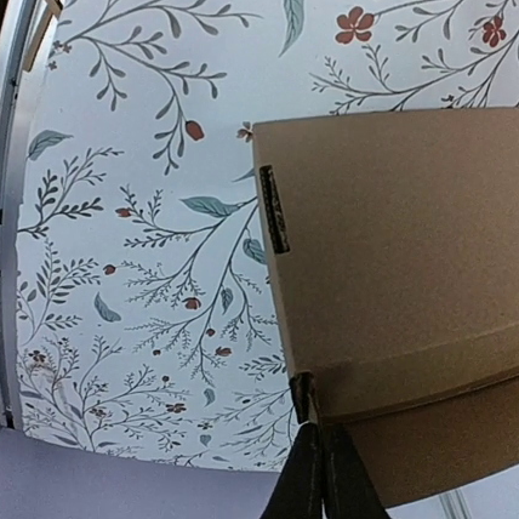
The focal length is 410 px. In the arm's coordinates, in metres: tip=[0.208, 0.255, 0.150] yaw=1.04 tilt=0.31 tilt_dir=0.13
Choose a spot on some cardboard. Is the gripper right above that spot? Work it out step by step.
Cardboard: pixel (456, 251)
Spot straight below the gripper: (314, 408)
Gap right in the image ~ 0.050 m
Gap up in the image ~ 0.017 m
Image right, in the arm's axes = (cos(yaw), sin(yaw)) = (cos(1.04), sin(1.04)) = (0.506, 0.862)
Image up, in the arm's axes = (-sin(yaw), cos(yaw)) = (-0.862, 0.506)
Move = gap right * image right + gap up * image up = 0.050 * (0.506, 0.862) + 0.017 * (-0.862, 0.506) = (0.011, 0.052) m
Target = tip + move = (0.208, 0.255) + (0.011, 0.052) = (0.219, 0.307) m
Distance to move = sqrt(0.011**2 + 0.052**2) = 0.053 m
Lined up (within 0.02 m)? 0.053 >= 0.02, so no
